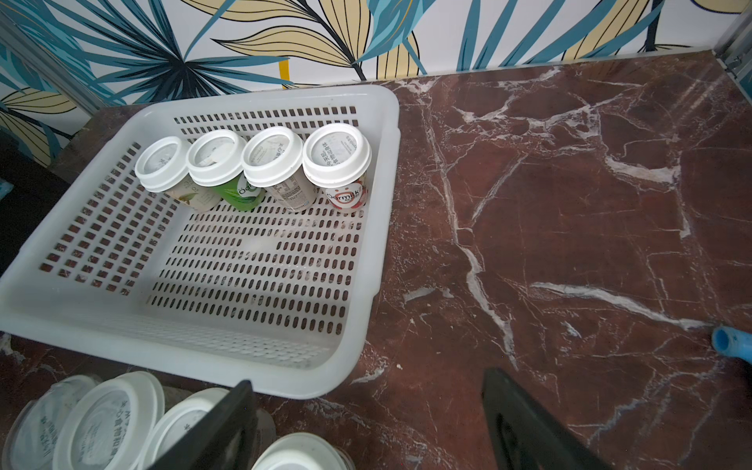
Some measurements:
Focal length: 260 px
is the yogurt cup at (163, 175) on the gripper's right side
Nope.
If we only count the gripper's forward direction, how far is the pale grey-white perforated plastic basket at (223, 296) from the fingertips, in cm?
18.0cm.
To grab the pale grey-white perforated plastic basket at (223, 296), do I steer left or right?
Left.
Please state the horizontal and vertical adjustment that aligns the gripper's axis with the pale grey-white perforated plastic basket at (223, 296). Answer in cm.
17.2cm left; 11.3cm down.
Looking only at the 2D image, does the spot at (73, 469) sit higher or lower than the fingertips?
Lower.
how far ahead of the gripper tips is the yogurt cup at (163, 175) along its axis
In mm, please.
235mm.
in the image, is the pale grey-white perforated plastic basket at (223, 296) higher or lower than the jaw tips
Higher.
